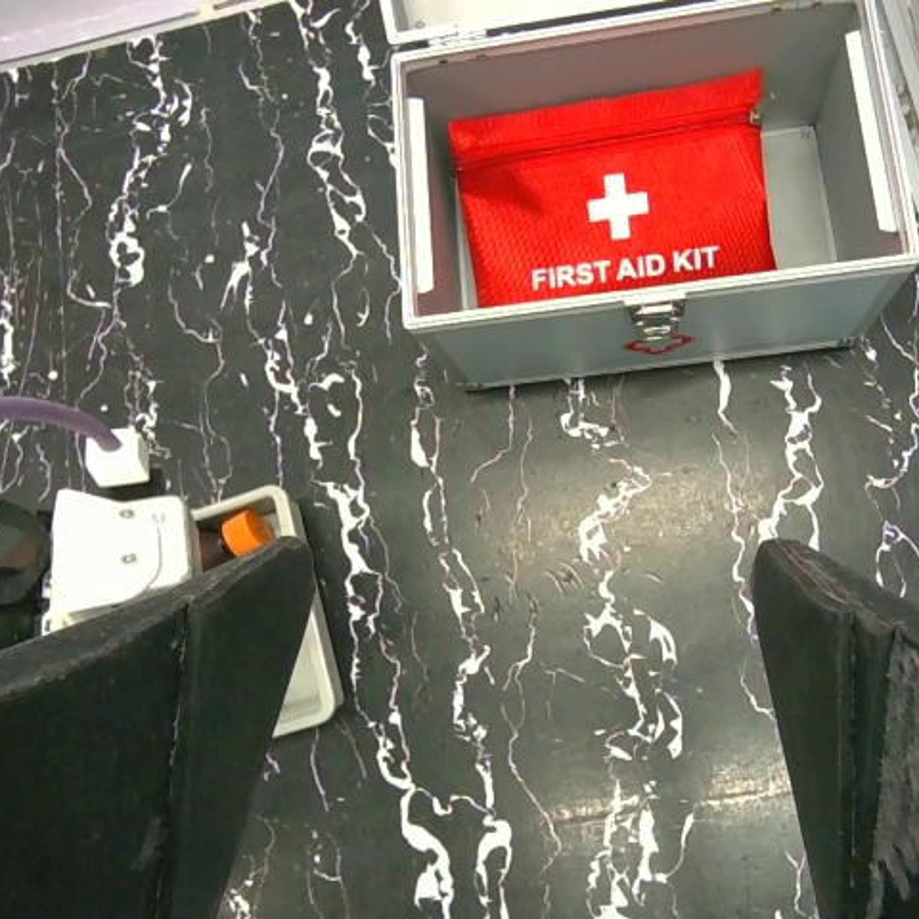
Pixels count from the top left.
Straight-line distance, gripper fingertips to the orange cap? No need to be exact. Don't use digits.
Fourteen inches
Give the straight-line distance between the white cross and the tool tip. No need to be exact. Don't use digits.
Fourteen inches
